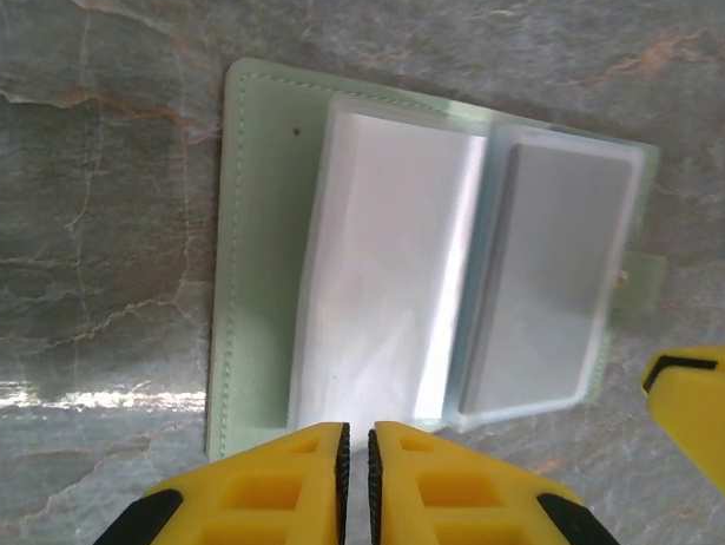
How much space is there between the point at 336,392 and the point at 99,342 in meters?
0.061

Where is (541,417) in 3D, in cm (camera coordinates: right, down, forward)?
(7.4, 6.0, 19.3)

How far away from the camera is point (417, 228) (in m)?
0.126

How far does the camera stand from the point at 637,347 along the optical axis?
0.214 metres

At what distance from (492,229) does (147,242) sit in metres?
0.094

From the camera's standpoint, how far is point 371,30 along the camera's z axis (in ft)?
0.377

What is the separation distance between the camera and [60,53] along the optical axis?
0.087m

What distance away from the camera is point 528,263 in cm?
14.5

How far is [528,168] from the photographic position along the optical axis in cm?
13.5

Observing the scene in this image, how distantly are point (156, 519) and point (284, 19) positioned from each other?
0.101m

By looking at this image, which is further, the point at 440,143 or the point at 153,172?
the point at 440,143

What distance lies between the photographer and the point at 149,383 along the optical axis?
112 millimetres

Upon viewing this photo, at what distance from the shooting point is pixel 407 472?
7.0cm

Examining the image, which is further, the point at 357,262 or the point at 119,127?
the point at 357,262

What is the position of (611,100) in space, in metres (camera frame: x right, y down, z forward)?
(0.087, -0.060, 0.162)

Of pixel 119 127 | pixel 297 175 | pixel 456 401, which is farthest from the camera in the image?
pixel 456 401

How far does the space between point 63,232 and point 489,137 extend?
11.4 cm

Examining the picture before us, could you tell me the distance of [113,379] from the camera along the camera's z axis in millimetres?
108

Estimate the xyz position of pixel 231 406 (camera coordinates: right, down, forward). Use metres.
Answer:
(-0.035, 0.036, 0.124)

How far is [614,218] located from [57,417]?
17.4 centimetres

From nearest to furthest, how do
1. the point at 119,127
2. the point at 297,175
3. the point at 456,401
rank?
the point at 119,127, the point at 297,175, the point at 456,401

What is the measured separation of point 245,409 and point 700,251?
0.216m

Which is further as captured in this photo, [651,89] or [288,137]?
[651,89]
